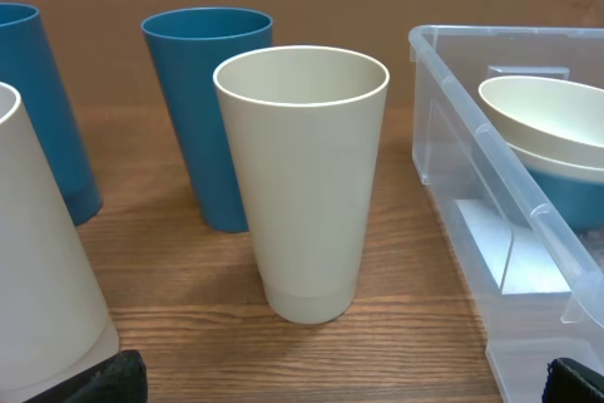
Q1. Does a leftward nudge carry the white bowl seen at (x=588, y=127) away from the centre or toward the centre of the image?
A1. toward the centre

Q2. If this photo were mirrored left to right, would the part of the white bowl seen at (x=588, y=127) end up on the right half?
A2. no

